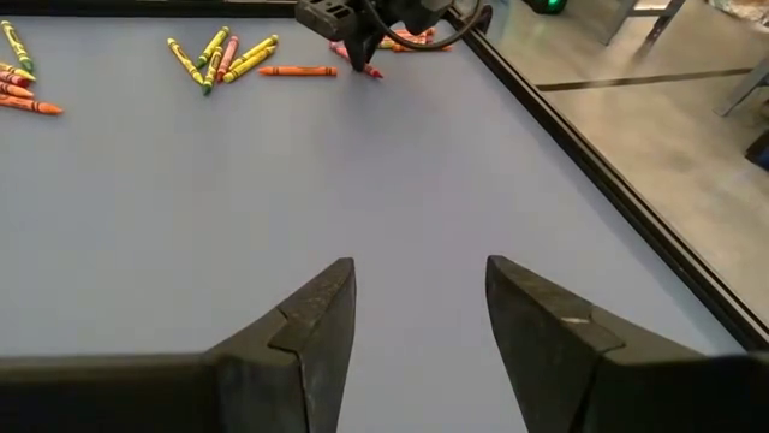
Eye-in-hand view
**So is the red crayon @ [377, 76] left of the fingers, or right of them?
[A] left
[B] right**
A

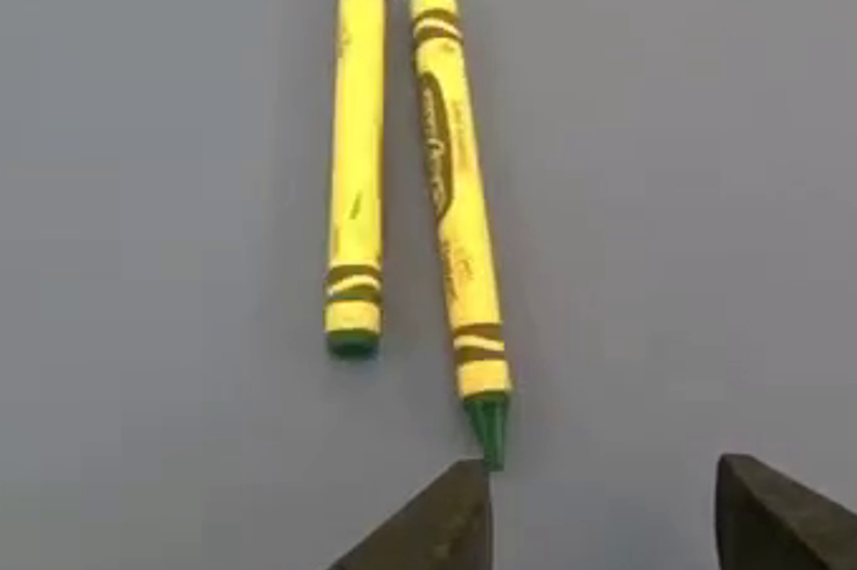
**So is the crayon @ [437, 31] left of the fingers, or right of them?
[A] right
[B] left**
B

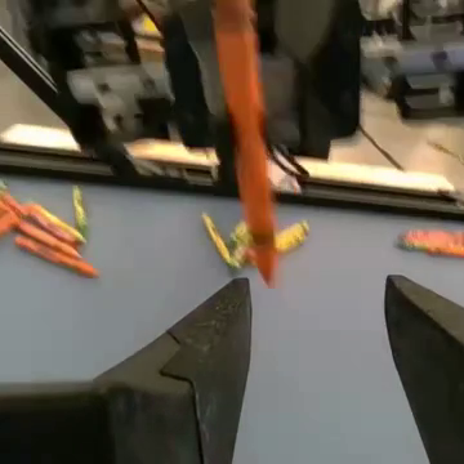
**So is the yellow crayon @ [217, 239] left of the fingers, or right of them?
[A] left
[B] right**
A

